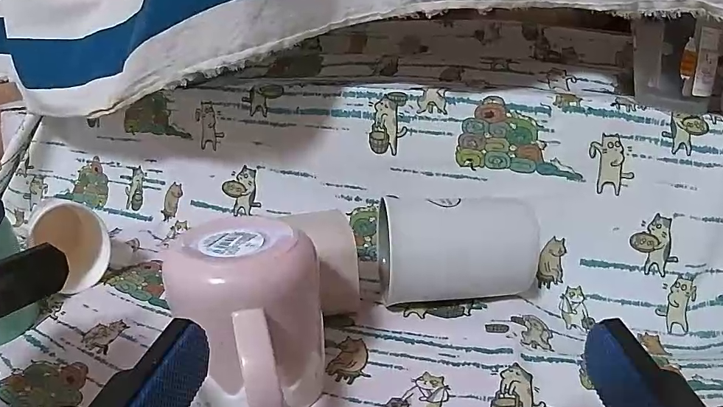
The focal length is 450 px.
1. The white cup doesn't move. Which way, right or left, does the pink mug need to travel in the image to reach it?
right
2. To get to the white cup, which way along the depth axis does the pink mug move, closer to the camera or farther from it?
farther
3. I'm curious, is the white cup wider than 5 centimetres?
yes
4. To drag the white cup across to the pink mug, does it go up or down in the image?
down
